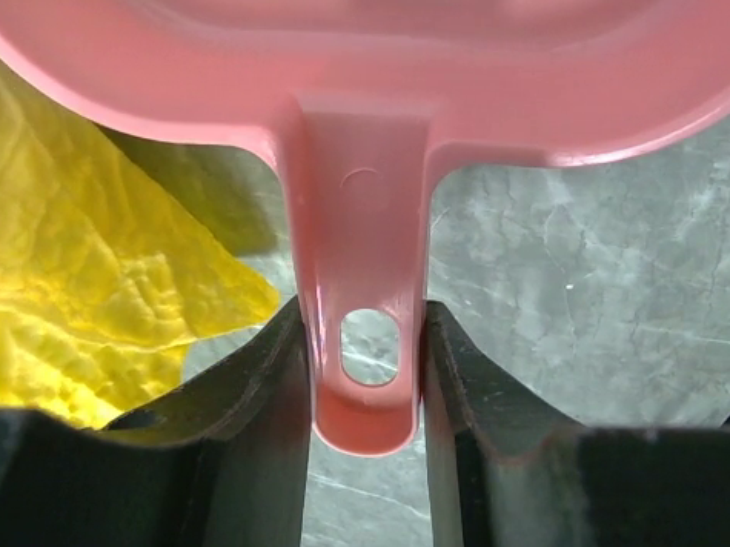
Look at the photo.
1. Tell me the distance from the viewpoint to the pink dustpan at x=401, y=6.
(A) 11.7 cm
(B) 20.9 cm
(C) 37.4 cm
A
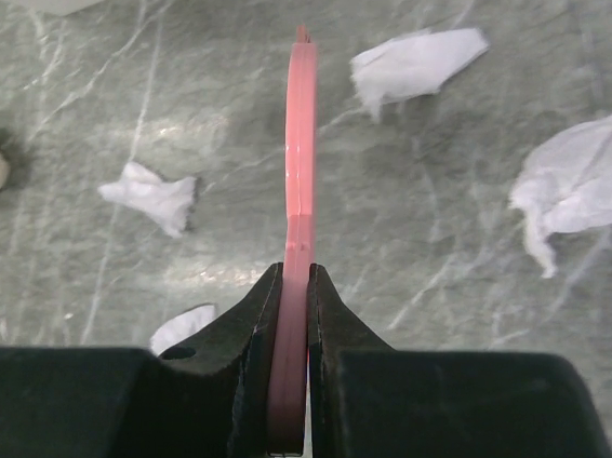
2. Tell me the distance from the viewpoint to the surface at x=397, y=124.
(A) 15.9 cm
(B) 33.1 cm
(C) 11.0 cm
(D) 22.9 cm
B
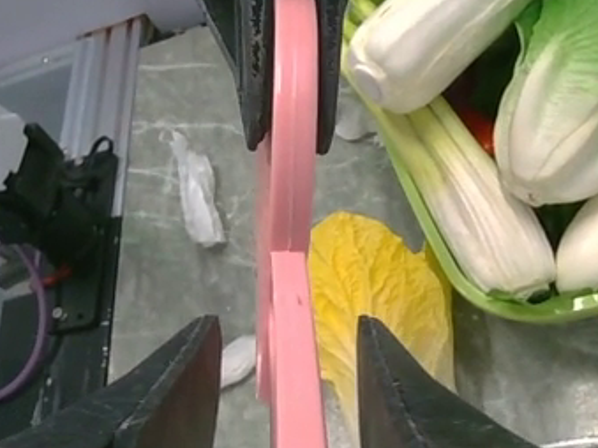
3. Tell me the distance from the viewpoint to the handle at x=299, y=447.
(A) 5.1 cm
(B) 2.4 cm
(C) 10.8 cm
C
